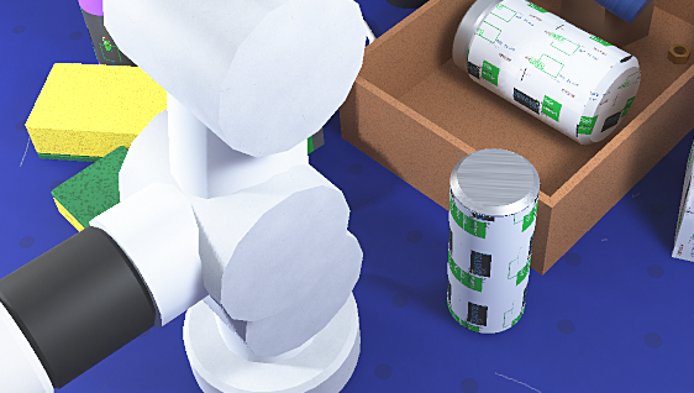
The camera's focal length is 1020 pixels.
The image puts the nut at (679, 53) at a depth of 0.850 m.
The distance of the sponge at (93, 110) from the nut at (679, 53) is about 0.484 m.
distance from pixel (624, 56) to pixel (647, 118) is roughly 0.063 m
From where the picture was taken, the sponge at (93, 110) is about 0.796 m away.
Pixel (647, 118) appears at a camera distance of 0.707 m.
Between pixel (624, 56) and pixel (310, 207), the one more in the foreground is pixel (310, 207).
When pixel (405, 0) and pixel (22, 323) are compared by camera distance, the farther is pixel (405, 0).
